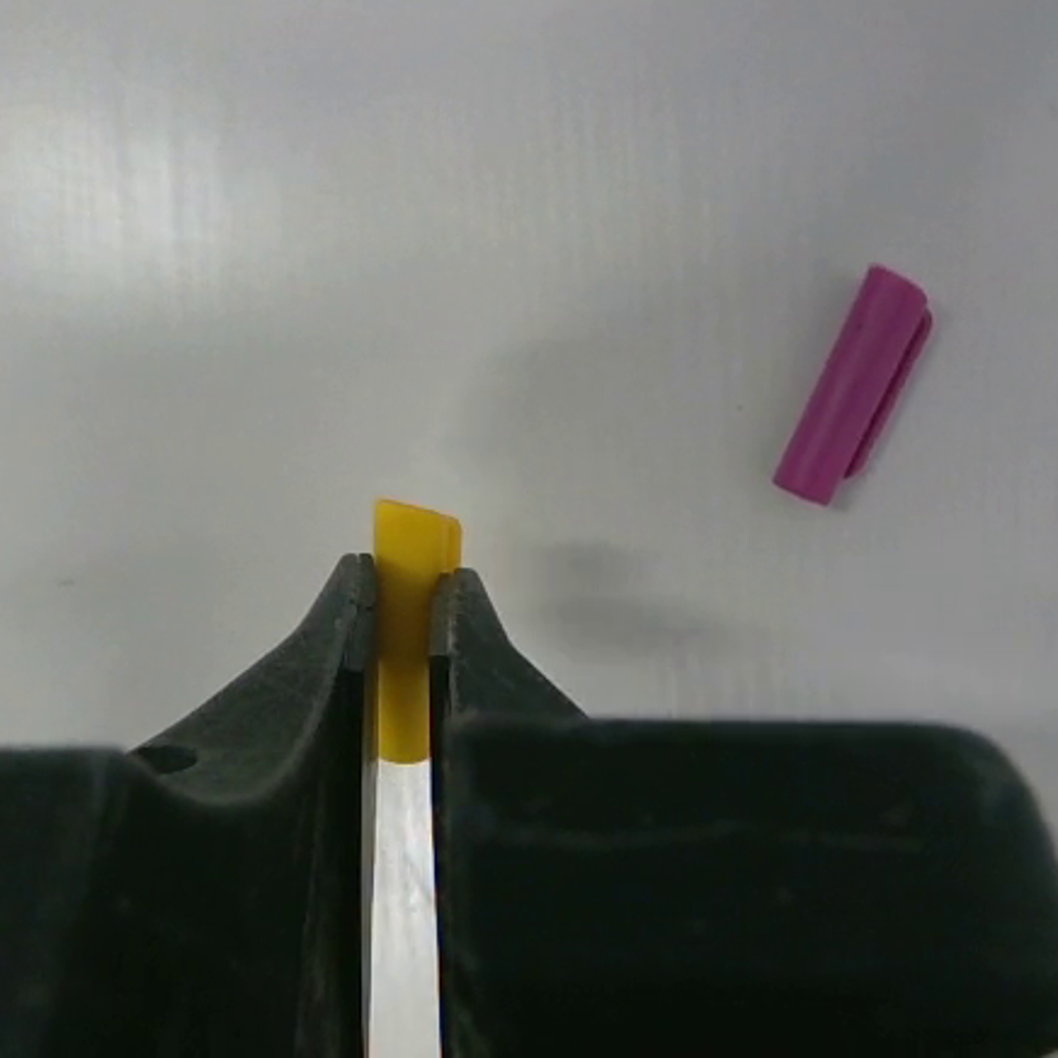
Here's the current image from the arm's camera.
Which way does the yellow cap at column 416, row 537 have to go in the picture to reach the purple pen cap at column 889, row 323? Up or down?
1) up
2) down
1) up
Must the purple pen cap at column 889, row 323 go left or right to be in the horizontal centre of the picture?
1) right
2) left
2) left
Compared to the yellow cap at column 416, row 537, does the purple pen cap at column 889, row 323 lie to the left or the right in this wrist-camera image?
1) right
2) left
1) right
